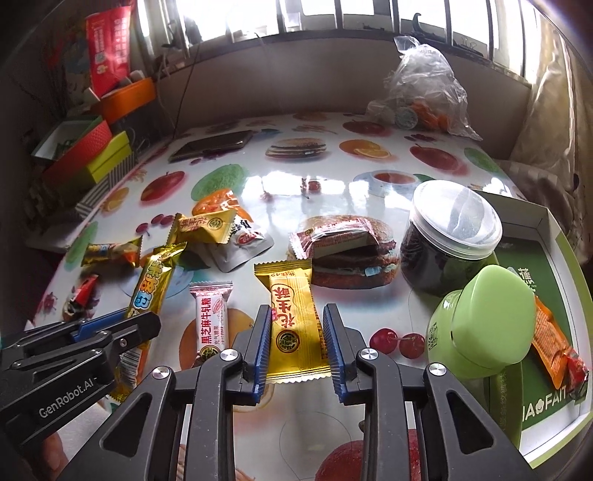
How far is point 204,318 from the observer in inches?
5.42

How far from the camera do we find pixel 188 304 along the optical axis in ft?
0.56

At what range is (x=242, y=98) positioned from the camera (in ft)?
1.61

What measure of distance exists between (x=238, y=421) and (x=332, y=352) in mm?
84

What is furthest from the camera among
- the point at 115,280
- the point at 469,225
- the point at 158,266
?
the point at 115,280

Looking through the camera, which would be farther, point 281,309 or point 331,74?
point 331,74

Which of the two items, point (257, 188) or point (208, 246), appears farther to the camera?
point (257, 188)

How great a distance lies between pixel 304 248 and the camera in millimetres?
180

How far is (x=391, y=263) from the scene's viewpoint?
173 millimetres

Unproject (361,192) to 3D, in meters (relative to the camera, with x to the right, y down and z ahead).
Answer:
(0.073, -0.065, 0.238)

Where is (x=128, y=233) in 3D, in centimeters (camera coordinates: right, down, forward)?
(-22.7, -2.5, 24.9)

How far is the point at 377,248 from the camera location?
18.5 cm

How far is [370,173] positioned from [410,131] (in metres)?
0.21

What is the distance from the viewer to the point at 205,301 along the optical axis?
0.15 metres

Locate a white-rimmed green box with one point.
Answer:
(545, 225)

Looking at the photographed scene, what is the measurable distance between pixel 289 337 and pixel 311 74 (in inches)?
22.62

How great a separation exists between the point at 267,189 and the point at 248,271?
0.378 feet

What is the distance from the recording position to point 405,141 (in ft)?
1.08
